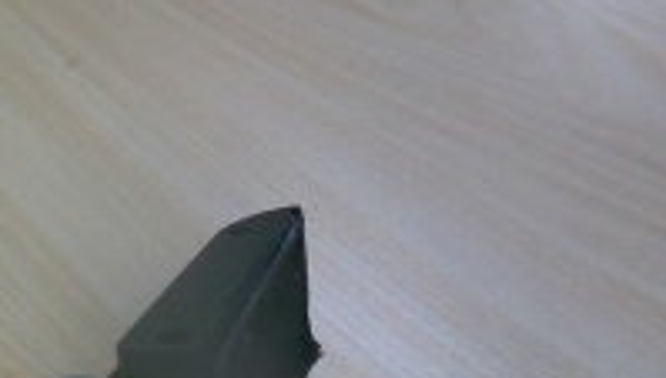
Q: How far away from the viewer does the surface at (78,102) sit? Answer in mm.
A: It's roughly 251 millimetres from the lens.
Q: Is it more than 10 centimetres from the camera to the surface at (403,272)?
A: Yes
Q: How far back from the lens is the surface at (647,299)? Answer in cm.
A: About 15.0 centimetres.
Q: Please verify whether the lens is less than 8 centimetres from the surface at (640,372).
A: No
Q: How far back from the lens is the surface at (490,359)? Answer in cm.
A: It's 15.2 centimetres away.
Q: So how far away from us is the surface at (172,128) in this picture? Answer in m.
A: About 0.230 metres.
